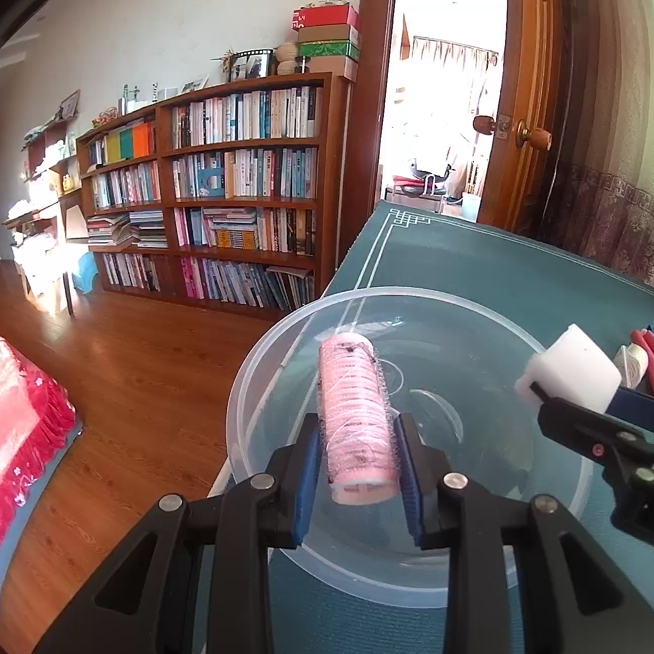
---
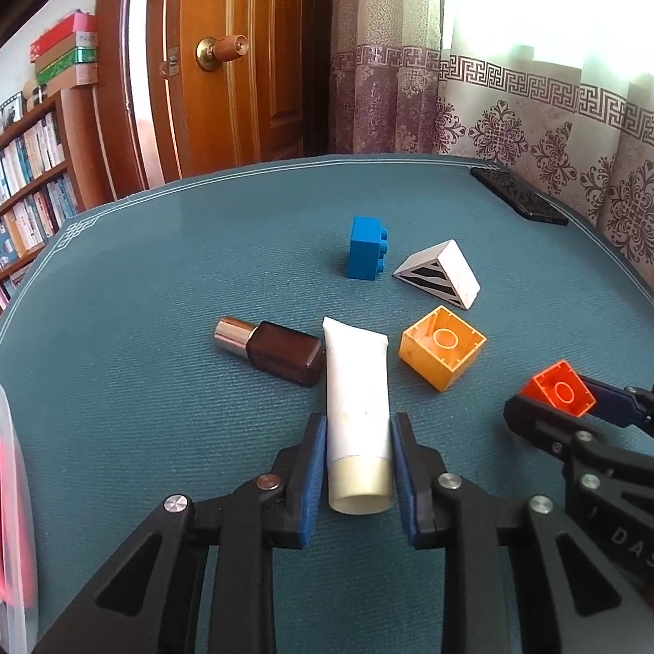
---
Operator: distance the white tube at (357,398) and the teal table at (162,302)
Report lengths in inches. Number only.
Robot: 6.4
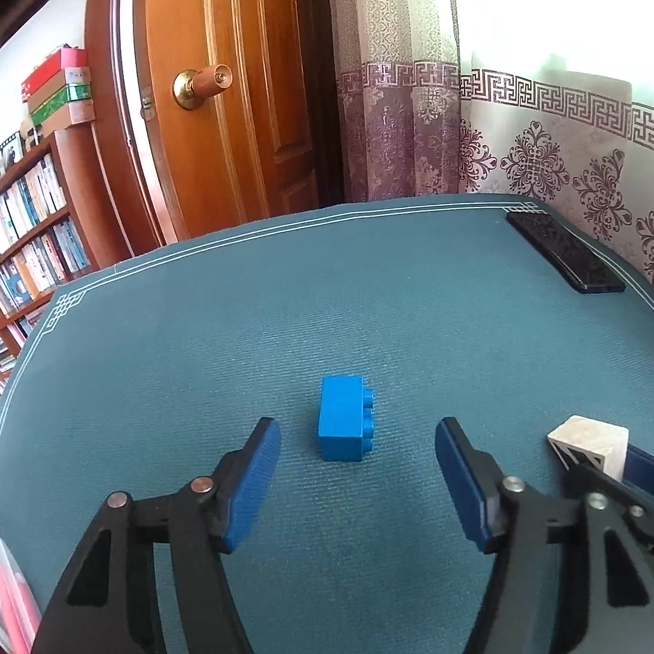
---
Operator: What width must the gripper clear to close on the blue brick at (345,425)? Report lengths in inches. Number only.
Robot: 1.0
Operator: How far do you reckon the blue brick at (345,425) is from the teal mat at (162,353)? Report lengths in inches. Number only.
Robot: 6.6
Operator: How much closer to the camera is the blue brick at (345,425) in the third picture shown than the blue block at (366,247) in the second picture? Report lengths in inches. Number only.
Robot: 2.1
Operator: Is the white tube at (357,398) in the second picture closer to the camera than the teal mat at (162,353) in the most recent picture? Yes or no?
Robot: yes
